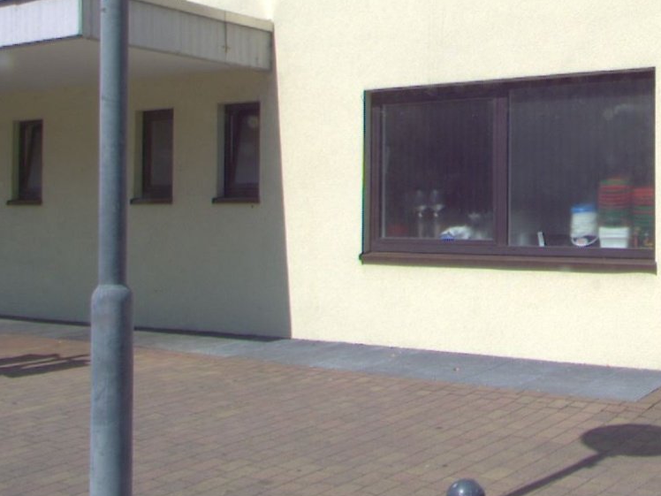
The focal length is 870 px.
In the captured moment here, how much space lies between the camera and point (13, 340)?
31.6ft

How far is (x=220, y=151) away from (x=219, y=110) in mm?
514

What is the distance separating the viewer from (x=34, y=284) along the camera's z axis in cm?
1176

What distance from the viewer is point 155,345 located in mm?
8938

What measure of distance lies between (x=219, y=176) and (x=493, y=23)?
352 centimetres

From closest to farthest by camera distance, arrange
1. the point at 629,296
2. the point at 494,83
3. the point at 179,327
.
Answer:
the point at 629,296 → the point at 494,83 → the point at 179,327

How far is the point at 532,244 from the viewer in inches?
305

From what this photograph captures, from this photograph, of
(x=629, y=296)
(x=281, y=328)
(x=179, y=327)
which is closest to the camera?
(x=629, y=296)

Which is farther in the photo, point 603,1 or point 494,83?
point 494,83

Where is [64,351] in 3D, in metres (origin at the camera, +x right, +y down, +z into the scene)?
(-2.33, 0.89, 8.78)

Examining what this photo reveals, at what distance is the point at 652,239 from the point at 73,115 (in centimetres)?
736

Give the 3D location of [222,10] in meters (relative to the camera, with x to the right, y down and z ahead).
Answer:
(-1.00, -2.18, 8.62)

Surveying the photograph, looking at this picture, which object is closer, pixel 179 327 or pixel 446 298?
pixel 446 298

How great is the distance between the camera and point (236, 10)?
9.47 m

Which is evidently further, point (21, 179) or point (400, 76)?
point (21, 179)

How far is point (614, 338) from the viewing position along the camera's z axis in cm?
672

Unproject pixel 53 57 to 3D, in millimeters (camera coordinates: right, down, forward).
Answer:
(-2588, -1777, 9113)

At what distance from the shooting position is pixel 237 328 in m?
9.53

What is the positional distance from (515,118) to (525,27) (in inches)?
30.1

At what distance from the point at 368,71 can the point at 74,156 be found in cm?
444

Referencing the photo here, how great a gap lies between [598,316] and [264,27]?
4457 millimetres

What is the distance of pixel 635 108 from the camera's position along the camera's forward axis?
6724 mm

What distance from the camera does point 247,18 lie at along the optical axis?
29.4 ft
